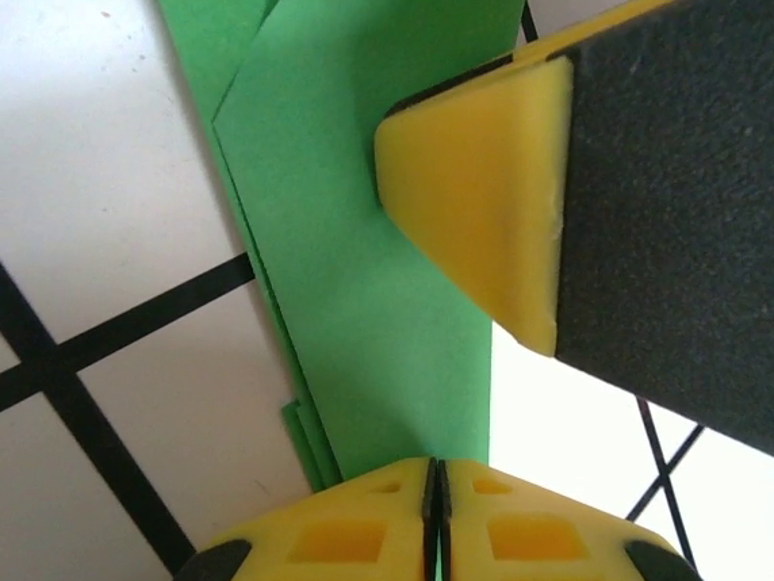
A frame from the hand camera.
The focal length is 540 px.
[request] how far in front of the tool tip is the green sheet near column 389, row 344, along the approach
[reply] 0.3 inches
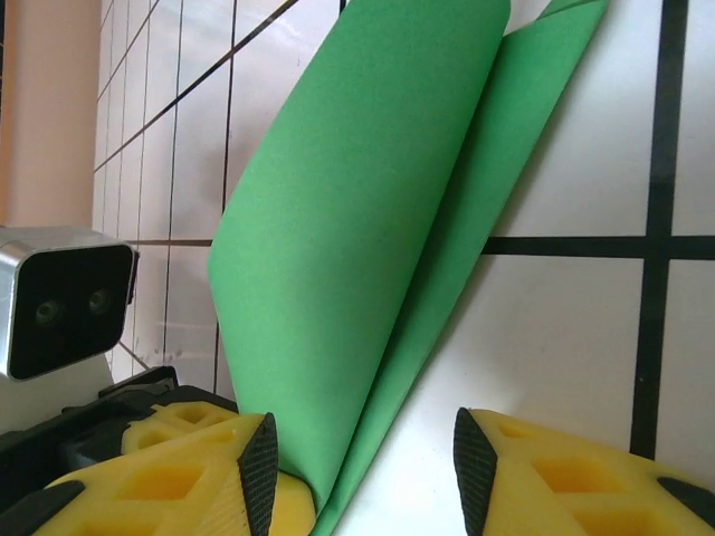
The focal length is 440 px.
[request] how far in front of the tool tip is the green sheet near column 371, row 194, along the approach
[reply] 0.8 inches
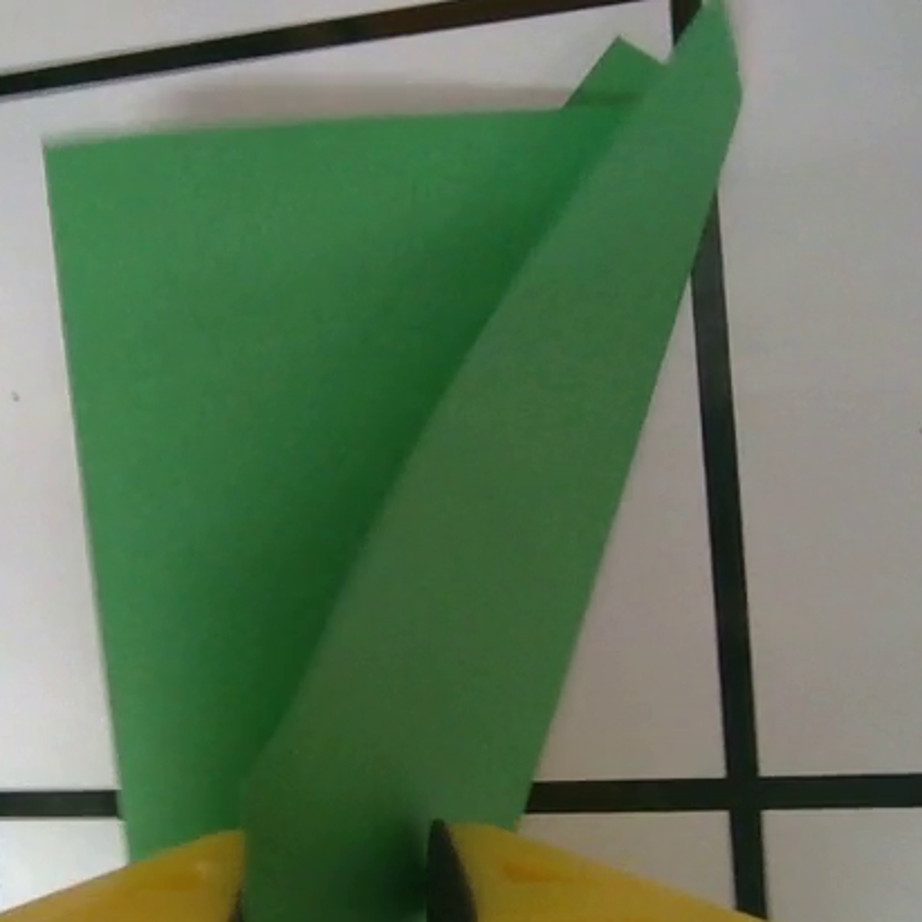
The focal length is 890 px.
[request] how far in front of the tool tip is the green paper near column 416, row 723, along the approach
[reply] 0.5 inches
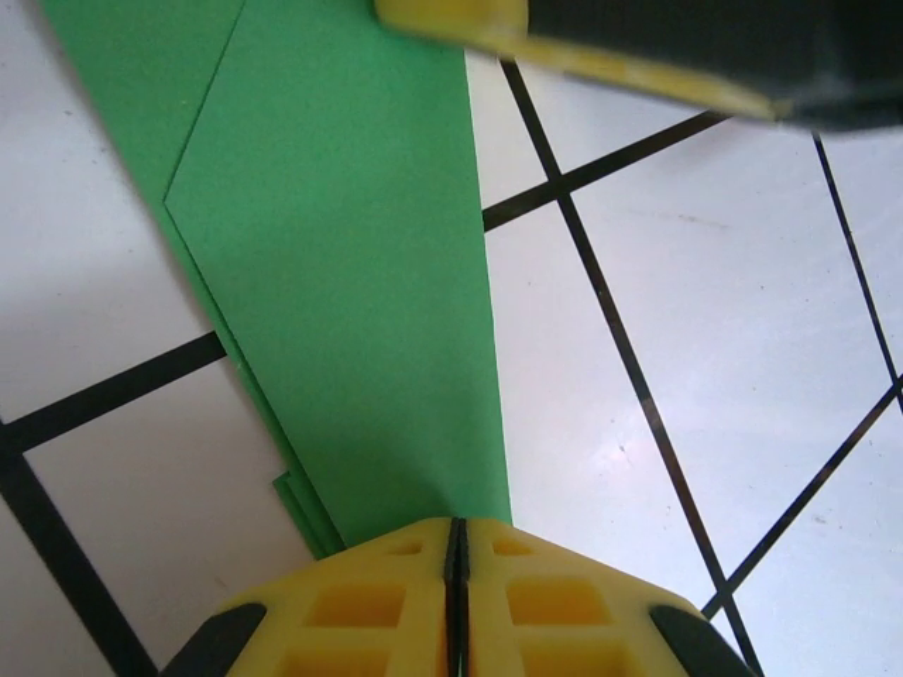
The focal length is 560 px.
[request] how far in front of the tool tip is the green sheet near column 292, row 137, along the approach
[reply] 0.8 inches
